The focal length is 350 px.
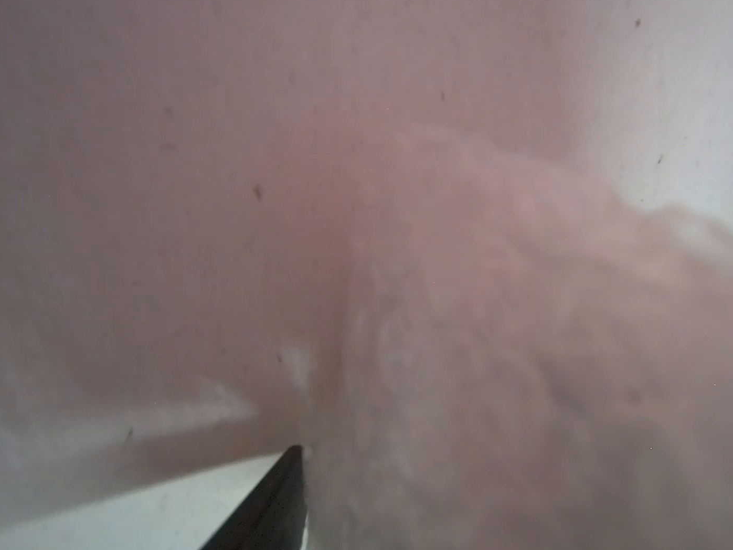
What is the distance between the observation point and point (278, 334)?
8.7 centimetres

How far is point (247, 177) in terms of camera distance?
0.069 metres

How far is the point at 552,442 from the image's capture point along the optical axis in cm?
9.3

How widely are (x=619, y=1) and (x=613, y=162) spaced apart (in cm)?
3.9

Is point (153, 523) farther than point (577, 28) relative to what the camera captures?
Yes

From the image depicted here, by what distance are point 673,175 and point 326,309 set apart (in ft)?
0.414

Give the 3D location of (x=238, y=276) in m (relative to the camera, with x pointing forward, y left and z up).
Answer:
(0.077, 0.025, 0.000)

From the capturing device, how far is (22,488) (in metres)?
0.083

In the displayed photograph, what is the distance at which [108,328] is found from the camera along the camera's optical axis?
2.92 inches

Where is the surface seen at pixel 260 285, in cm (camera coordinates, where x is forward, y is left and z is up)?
(8.0, 2.2, -0.2)

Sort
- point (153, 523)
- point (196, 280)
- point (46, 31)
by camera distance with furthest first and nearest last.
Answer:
point (153, 523)
point (196, 280)
point (46, 31)

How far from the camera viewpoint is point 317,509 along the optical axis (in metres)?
0.096

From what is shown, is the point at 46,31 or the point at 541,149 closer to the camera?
the point at 46,31

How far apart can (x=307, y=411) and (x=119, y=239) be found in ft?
0.191

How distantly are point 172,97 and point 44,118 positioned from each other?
1.7cm

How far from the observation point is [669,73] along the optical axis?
90 millimetres

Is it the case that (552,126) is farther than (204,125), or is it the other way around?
(552,126)

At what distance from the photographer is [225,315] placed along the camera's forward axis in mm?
80

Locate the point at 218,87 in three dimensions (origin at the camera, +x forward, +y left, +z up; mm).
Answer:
(62, 24, 29)

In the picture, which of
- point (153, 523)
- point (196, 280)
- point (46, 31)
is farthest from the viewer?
point (153, 523)

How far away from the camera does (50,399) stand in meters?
0.077

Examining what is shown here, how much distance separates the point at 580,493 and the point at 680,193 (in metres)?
0.105
